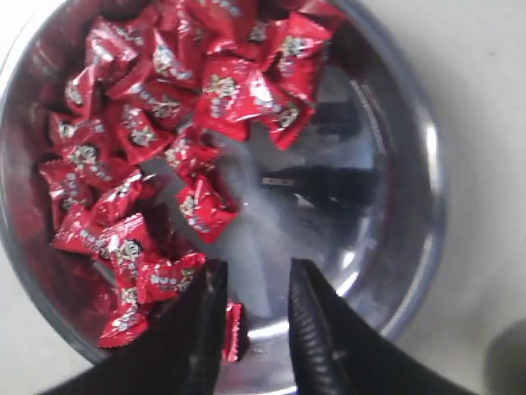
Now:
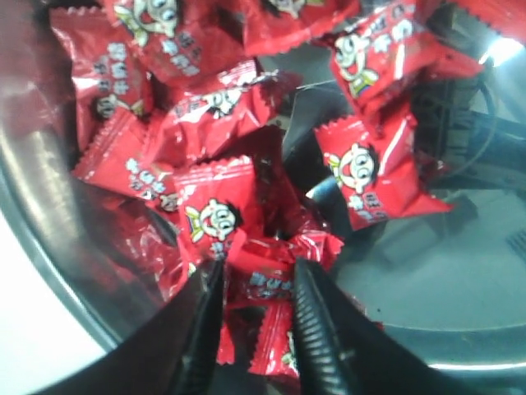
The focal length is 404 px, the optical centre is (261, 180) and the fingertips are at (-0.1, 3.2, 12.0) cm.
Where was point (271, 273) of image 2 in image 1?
[162, 274]
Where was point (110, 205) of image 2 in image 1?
[77, 270]
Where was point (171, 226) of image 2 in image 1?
[111, 273]
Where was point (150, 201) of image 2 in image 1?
[95, 253]
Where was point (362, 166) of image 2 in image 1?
[190, 204]
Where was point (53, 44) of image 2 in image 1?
[39, 179]
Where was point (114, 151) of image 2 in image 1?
[73, 227]
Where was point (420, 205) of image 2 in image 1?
[219, 214]
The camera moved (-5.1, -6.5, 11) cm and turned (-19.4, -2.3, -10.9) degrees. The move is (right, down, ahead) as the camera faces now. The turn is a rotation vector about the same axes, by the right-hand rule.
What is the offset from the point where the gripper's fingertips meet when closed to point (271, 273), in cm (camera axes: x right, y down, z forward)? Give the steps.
Match in image 1: (162, 274)
Lens distortion: small
With the camera's turn undone = (162, 274) rotated by (19.4, 2.3, 10.9) degrees = (178, 118)
Disparity in y = 118 - 273 = -155 px
Pixels from centre = 118 - 180 = -62 px
Depth = (focal length * move down - pixels from centre * move ahead) / disparity = (404 * (-6.5) - (-62) * 11) / (-155) = (-2626 - (-682)) / (-155) = -1944 / (-155) = 12.5 cm
Right of the camera = (x - centre x) * depth / focal length = (271 - 261) * 12.5 / 404 = 0.3 cm
Down from the camera = (y - centre y) * depth / focal length = (273 - 180) * 12.5 / 404 = 2.9 cm
Offset = (right, down, depth) - fingertips = (0.3, 2.9, 12.5) - (-0.1, 3.2, 12.0) = (0.4, -0.3, 0.5) cm
Between the fingers? maybe
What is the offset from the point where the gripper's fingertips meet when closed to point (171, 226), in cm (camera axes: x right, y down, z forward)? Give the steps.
Match in image 1: (111, 273)
Lens distortion: small
With the camera's turn undone = (111, 273) rotated by (19.4, 2.3, 10.9) degrees = (129, 107)
Disparity in y = 107 - 226 = -119 px
Pixels from centre = 107 - 180 = -73 px
Depth = (focal length * move down - pixels from centre * move ahead) / disparity = (404 * (-6.5) - (-73) * 11) / (-119) = (-2626 - (-803)) / (-119) = -1823 / (-119) = 15.3 cm
Right of the camera = (x - centre x) * depth / focal length = (171 - 261) * 15.3 / 404 = -3.4 cm
Down from the camera = (y - centre y) * depth / focal length = (226 - 180) * 15.3 / 404 = 1.7 cm
Offset = (right, down, depth) - fingertips = (-3.4, 1.7, 15.3) - (-0.1, 3.2, 12.0) = (-3.3, -1.5, 3.3) cm
Between the fingers? no
